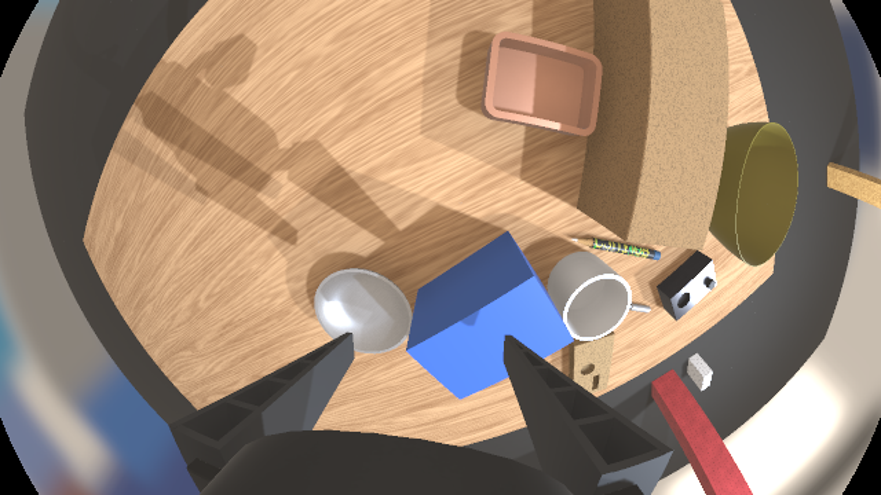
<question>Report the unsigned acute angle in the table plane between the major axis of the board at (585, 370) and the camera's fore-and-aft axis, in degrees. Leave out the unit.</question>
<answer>19</answer>
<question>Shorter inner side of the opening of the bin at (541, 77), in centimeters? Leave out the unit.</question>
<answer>5.7</answer>
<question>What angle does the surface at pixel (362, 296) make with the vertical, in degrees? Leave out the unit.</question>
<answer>90</answer>
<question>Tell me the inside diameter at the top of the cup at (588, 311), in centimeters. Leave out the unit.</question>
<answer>6.1</answer>
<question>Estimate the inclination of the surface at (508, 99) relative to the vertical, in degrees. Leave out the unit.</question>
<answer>90</answer>
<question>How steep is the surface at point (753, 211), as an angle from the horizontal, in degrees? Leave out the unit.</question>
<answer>74</answer>
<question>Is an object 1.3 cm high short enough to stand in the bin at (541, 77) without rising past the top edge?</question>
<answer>yes</answer>
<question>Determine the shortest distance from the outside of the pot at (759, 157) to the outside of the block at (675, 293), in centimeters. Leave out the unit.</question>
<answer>2.6</answer>
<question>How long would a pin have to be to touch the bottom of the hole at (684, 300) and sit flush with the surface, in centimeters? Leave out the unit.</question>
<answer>0.7</answer>
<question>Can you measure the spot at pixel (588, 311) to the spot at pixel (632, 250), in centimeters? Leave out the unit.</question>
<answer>7.5</answer>
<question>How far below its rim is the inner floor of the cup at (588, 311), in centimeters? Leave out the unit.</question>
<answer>4.5</answer>
